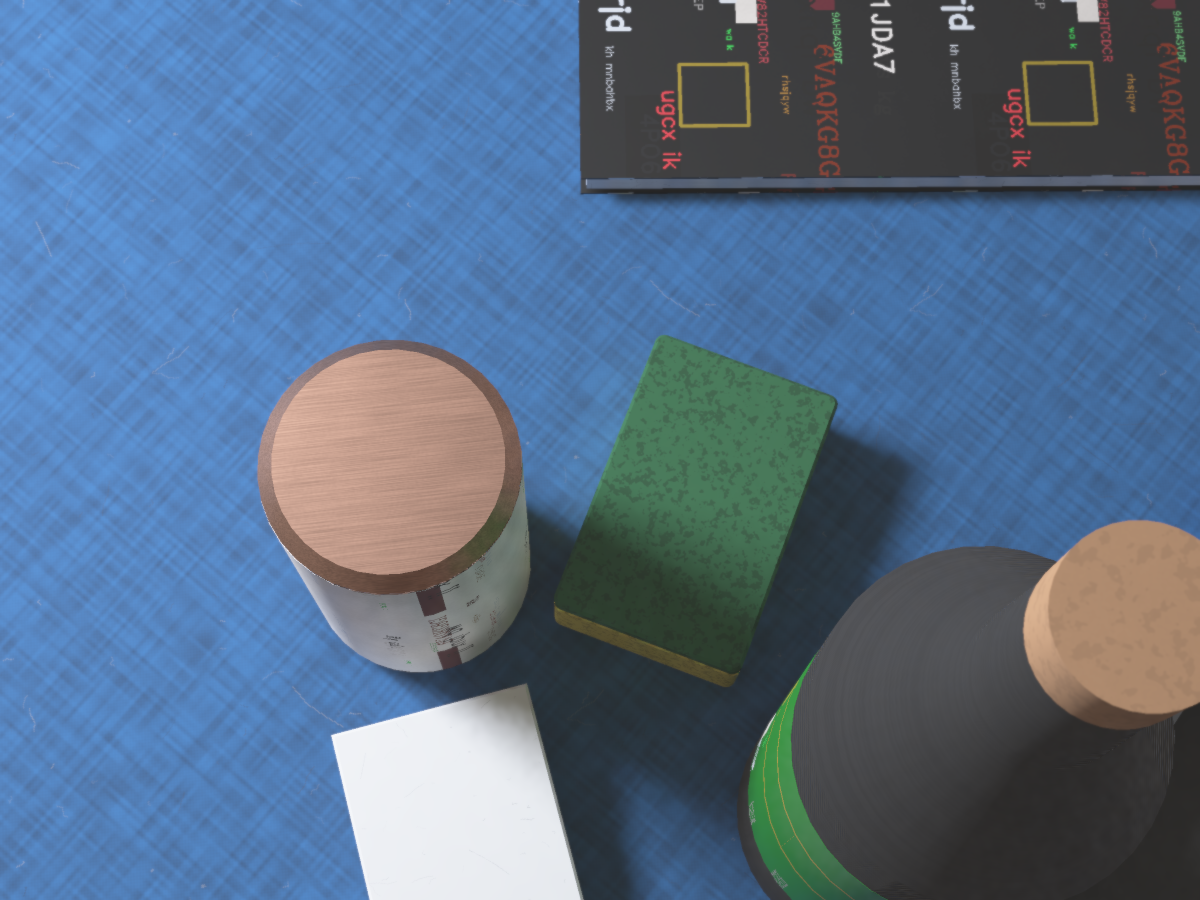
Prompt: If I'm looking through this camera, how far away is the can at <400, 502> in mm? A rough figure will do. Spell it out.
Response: Four hundred ninety-two millimetres

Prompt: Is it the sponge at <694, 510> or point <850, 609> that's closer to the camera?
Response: Point <850, 609>

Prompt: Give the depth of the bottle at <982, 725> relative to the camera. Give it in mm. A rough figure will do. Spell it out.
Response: Three hundred sixty millimetres

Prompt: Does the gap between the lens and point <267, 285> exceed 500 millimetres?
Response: Yes

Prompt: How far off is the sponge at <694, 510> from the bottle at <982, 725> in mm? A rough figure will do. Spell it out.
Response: Two hundred thirty-four millimetres

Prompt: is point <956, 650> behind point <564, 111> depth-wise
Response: No

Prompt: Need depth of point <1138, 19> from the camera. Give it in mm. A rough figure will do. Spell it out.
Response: Six hundred fifty-four millimetres

